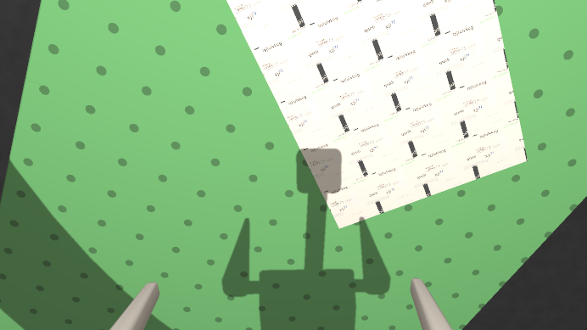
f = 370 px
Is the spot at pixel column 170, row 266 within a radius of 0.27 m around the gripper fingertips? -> No
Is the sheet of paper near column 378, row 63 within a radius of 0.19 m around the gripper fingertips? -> No
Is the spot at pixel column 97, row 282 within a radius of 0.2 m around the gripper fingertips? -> No
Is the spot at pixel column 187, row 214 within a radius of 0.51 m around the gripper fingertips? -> Yes
